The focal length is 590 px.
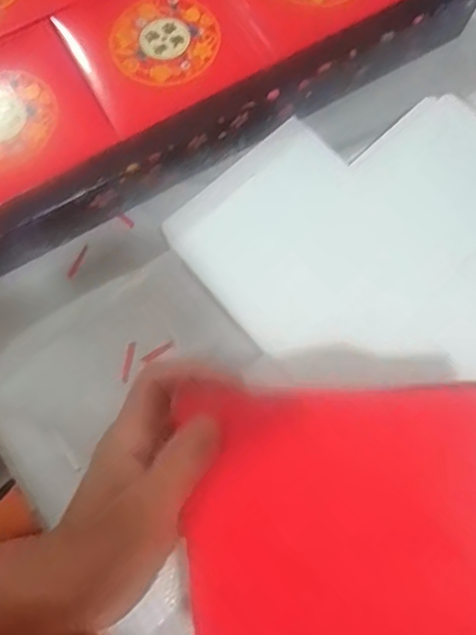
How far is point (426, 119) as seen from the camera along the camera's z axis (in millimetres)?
411

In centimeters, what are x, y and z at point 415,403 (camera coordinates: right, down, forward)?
(6.1, 2.9, 22.3)

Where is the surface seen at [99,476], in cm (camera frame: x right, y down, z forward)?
(-6.2, 6.9, 27.1)

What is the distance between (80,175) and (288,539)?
0.775 ft

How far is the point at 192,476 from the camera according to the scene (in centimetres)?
25.8

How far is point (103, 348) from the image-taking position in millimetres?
385

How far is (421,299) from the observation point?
391 mm

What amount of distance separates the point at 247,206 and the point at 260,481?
19.8 cm

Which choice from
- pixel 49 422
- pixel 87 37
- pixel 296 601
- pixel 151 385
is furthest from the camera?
pixel 87 37

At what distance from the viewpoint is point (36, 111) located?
0.387 metres

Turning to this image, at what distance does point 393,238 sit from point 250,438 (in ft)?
0.667

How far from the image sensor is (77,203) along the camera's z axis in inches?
14.44

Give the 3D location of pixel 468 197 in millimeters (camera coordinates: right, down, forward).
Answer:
(151, -80, 401)

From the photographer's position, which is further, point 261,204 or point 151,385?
point 261,204

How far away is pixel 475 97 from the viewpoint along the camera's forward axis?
0.431 m

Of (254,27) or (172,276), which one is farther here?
(254,27)

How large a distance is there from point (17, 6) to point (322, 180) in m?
0.262

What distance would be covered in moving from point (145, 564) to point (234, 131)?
0.266m

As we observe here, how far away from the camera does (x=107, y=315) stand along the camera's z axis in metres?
0.392

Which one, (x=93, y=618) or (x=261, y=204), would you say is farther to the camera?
(x=261, y=204)

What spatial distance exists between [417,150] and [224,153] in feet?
0.432

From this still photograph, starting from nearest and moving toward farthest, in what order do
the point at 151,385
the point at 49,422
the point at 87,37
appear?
1. the point at 151,385
2. the point at 49,422
3. the point at 87,37

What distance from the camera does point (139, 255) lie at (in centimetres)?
40.4
